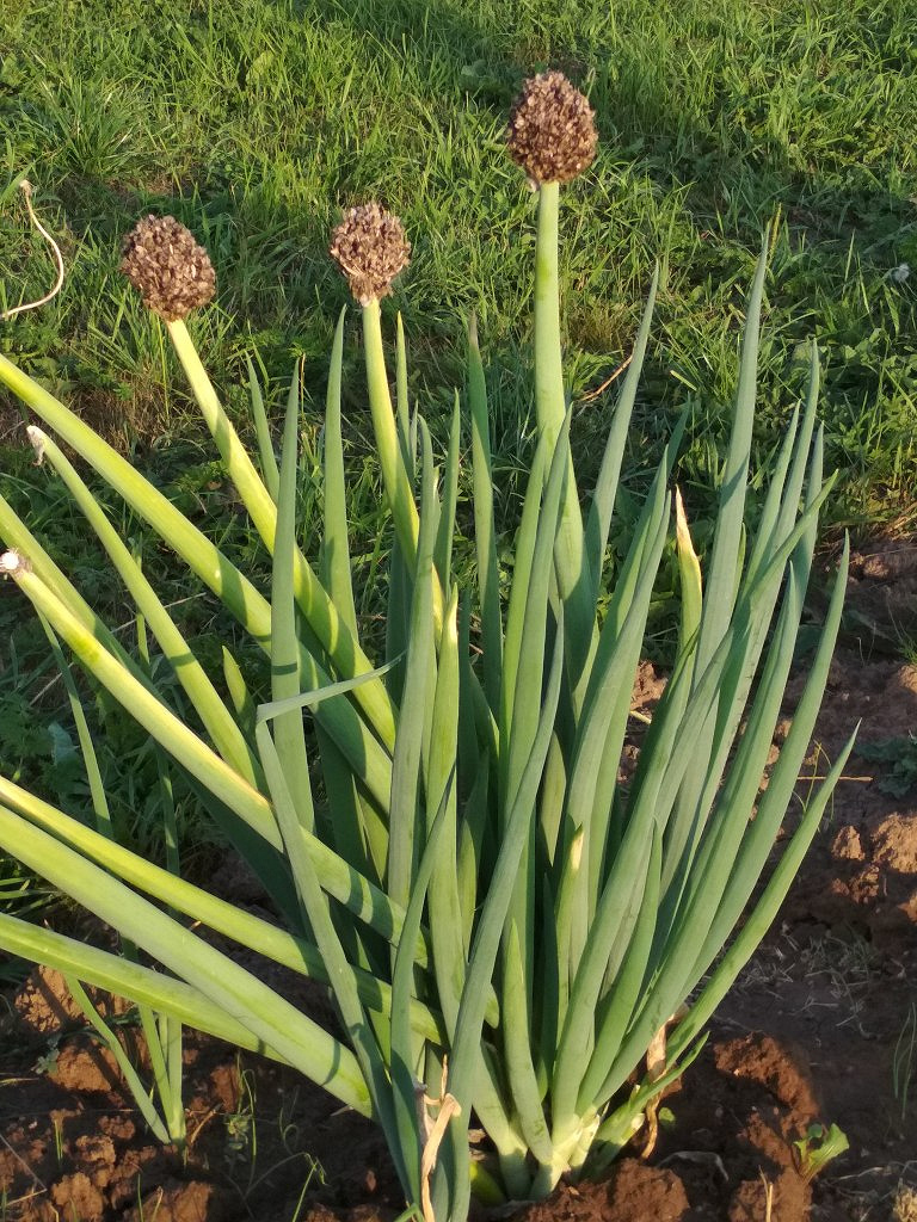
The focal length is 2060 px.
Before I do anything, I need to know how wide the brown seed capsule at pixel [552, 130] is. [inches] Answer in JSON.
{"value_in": 1.6}
